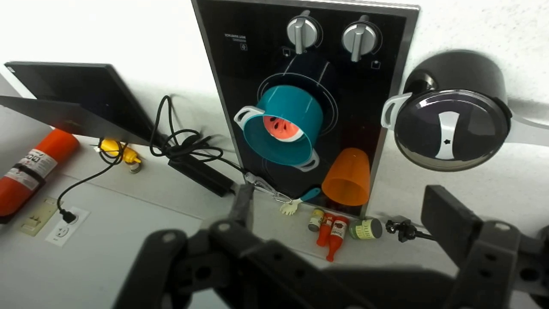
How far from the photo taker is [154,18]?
1.664 ft

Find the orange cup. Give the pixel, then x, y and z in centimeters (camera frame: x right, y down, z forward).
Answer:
(349,175), at (11.8, 3.2, 50.3)

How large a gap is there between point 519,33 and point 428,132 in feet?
0.45

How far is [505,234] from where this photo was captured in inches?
4.30

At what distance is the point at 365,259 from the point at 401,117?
1.528 ft

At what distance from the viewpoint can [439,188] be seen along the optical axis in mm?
146

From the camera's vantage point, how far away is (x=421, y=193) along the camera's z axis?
0.59 m

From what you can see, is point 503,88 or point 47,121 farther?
point 47,121

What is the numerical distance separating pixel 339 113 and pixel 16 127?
1.04 meters

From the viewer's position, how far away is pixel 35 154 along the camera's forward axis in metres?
0.94

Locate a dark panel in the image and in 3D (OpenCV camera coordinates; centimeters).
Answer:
(85,94), at (-45.5, -14.6, 75.4)

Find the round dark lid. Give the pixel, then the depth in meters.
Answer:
(475, 124), 0.336 meters

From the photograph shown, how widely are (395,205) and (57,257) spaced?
857mm

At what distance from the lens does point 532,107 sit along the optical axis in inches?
15.40

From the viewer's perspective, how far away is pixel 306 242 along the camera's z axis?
2.536 ft

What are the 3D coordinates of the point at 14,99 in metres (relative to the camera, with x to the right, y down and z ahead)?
(-0.555, -0.118, 0.669)

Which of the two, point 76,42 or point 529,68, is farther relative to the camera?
point 76,42

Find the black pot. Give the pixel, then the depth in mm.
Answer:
(468, 71), 338 mm

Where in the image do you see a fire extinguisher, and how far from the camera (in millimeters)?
[38, 162], 927 millimeters

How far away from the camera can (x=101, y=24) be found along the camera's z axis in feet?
1.85

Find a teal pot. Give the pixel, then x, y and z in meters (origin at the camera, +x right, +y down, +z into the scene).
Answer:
[295, 107], at (0.029, -0.070, 0.461)

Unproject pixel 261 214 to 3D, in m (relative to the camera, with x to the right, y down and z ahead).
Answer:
(-0.039, 0.156, 0.833)

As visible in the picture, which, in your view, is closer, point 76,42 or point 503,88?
point 503,88
